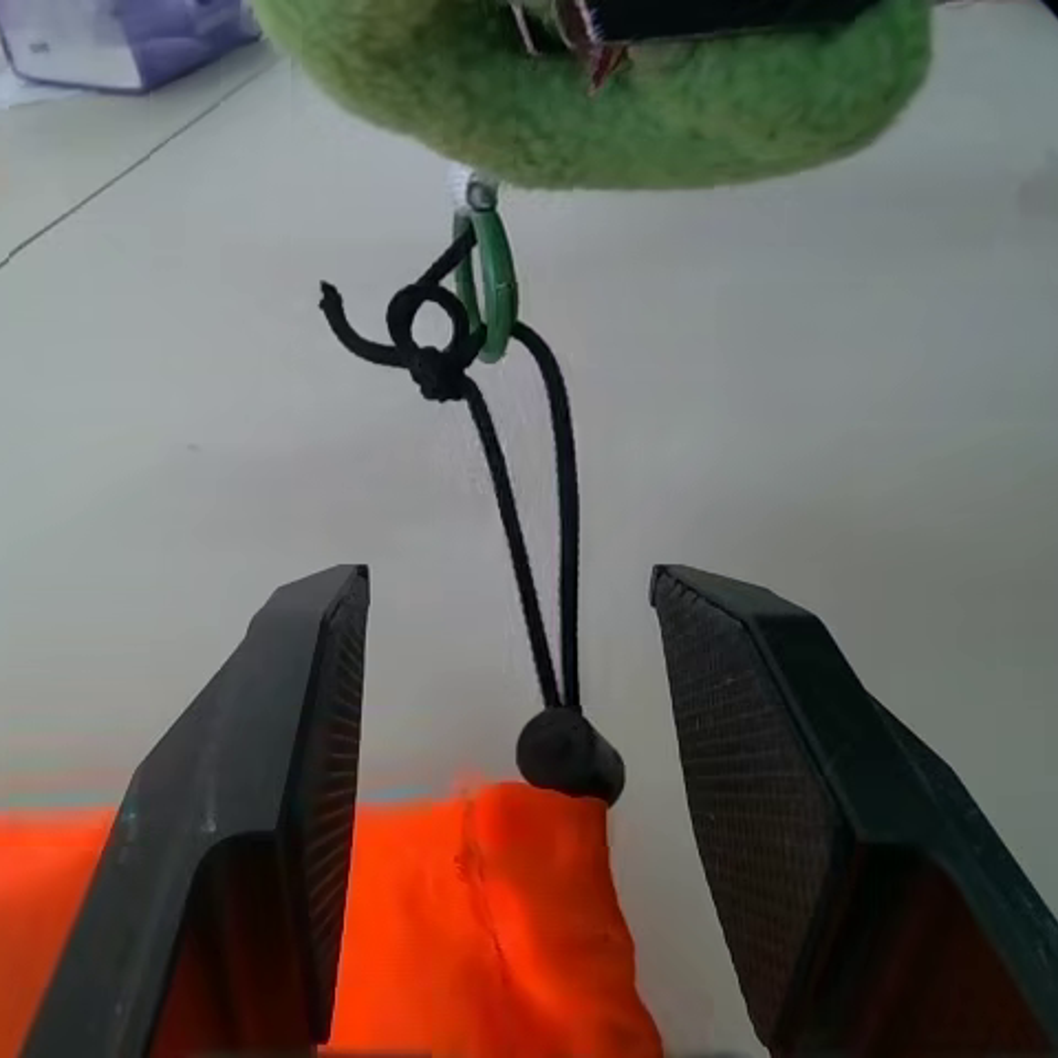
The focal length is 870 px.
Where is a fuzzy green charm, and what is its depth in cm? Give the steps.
Pixel: (439, 71)
Opposite edges: (331, 94), (913, 94)
Span in pixels = 913 - 331 = 582 px
True span ≈ 5.6 cm
Distance from the camera = focal length × true span / span in pixels = 870 × 5.6 / 582 = 8.4 cm
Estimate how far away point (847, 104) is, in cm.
8.1
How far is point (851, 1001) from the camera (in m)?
0.065
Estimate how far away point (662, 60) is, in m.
0.079
